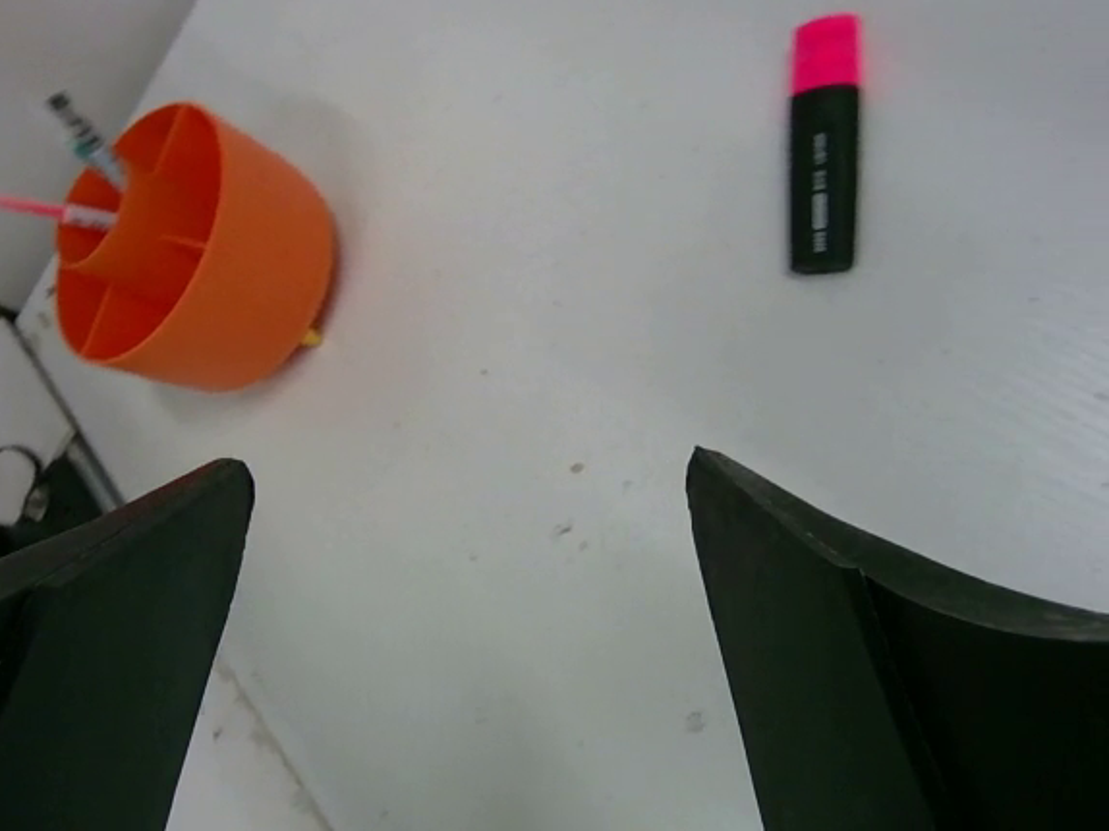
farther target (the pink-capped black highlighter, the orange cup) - the orange cup
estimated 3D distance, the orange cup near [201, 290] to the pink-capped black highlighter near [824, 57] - 28.8cm
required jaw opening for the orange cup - 10.8cm
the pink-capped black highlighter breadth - 2.4cm
